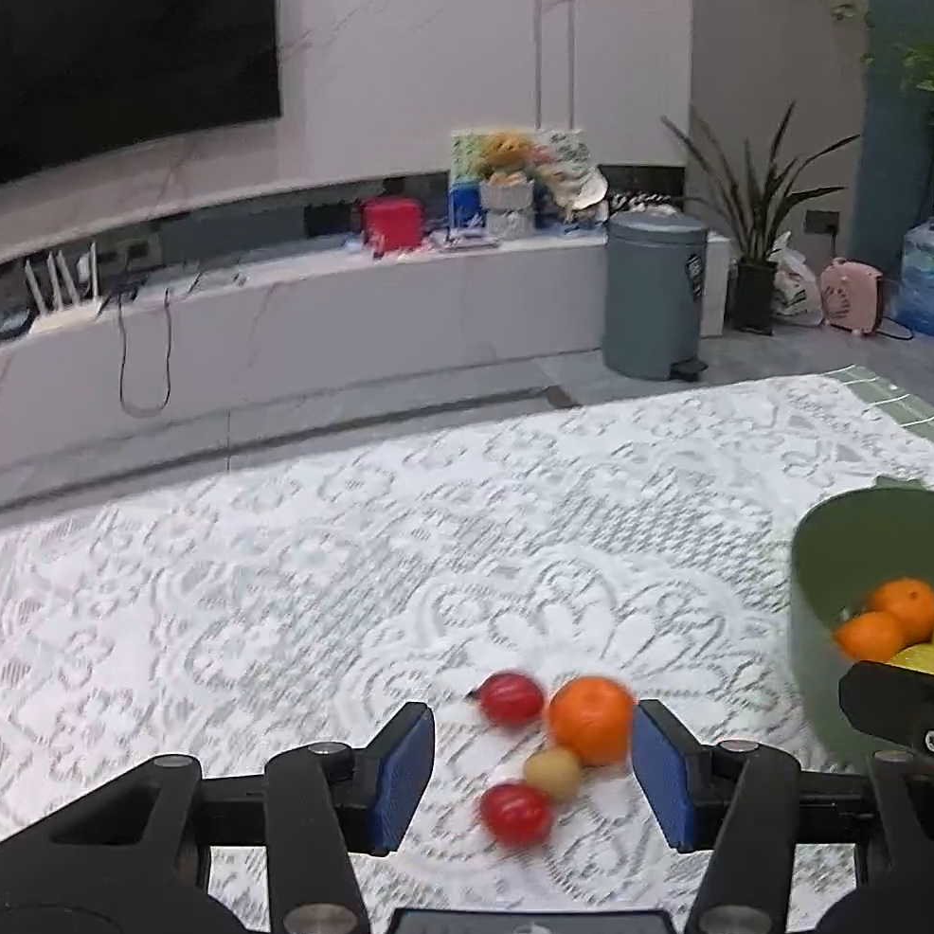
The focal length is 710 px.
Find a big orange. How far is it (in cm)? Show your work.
Location: (592, 709)
Opposite edges: (583, 763), (594, 676)
Apparent size = √((594 − 583)² + (763 − 676)²) = 88 px
Real size ≈ 4.0 cm
Depth = focal length × real size ÷ apparent size = 710 × 4.0 ÷ 88 = 32.3 cm
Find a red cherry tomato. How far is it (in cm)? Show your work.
Location: (518, 812)
Opposite edges: (480, 815), (552, 815)
Apparent size = 552 − 480 = 72 px
Real size ≈ 3.0 cm
Depth = focal length × real size ÷ apparent size = 710 × 3.0 ÷ 72 = 29.6 cm
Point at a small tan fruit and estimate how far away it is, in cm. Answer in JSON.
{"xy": [555, 769], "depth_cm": 30.1}
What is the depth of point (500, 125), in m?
1.706
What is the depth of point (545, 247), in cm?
170.3
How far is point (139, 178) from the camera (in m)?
1.423
